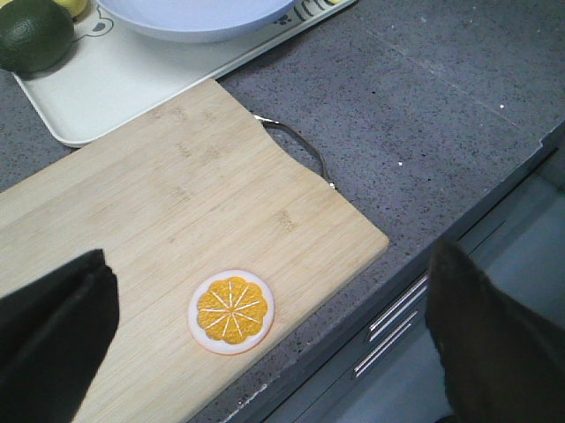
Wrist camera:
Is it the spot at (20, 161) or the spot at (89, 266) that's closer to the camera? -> the spot at (89, 266)
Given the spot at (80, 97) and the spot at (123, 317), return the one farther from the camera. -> the spot at (80, 97)
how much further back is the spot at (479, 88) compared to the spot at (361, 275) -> 9.8cm
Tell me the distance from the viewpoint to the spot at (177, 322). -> 29.2cm
